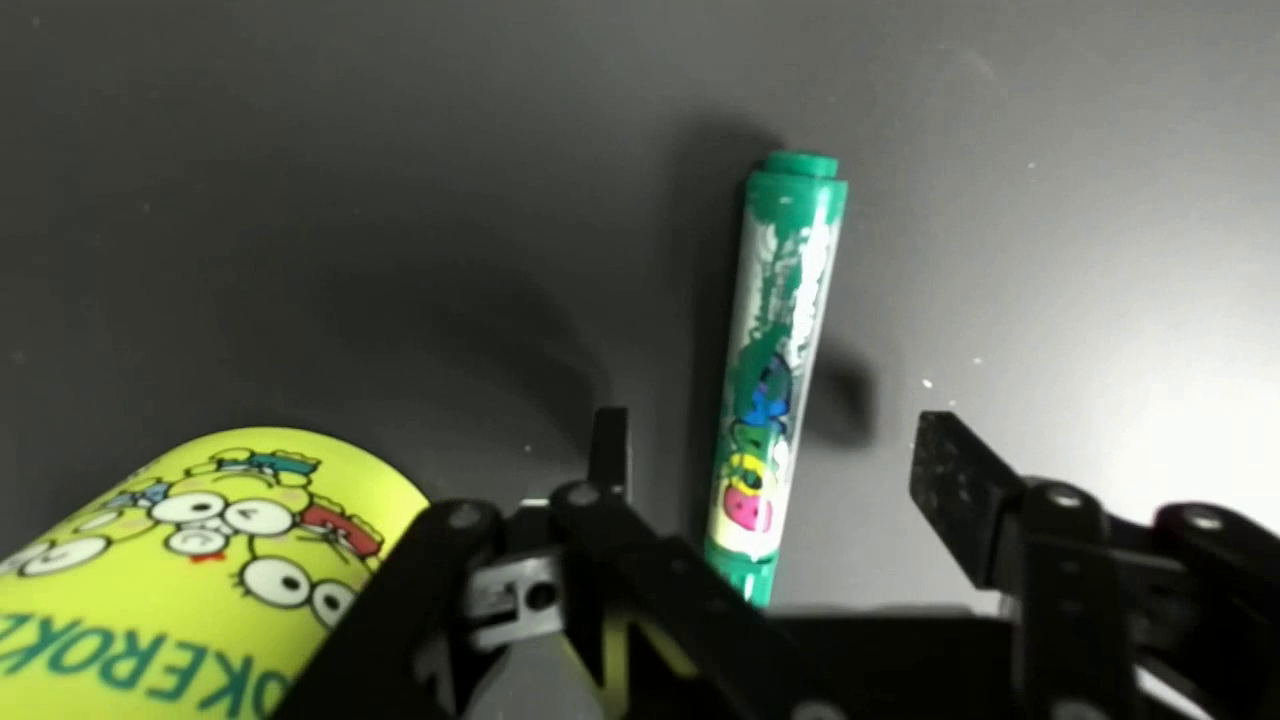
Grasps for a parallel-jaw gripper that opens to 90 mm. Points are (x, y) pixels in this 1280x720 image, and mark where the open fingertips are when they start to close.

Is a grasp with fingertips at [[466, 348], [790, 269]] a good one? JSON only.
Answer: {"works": false, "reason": "finger_hits_object"}

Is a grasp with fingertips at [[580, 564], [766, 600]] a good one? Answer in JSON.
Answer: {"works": false, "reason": "slips"}

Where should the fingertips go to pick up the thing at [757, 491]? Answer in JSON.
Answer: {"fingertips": [[668, 368], [844, 381]]}

